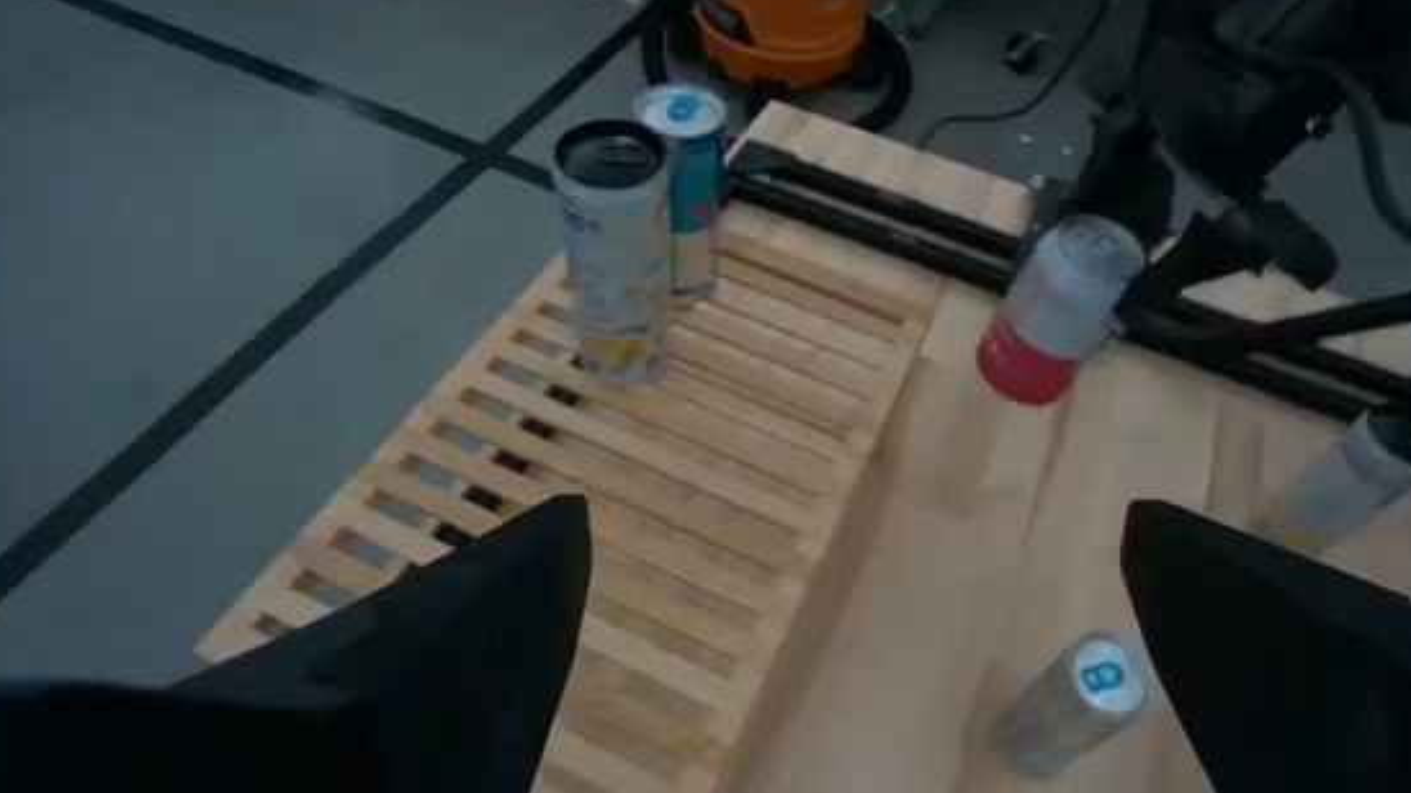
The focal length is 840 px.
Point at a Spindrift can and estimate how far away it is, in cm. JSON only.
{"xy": [678, 109], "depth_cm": 48.1}
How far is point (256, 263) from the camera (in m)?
1.818
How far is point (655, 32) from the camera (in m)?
2.208
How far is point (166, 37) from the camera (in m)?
2.271
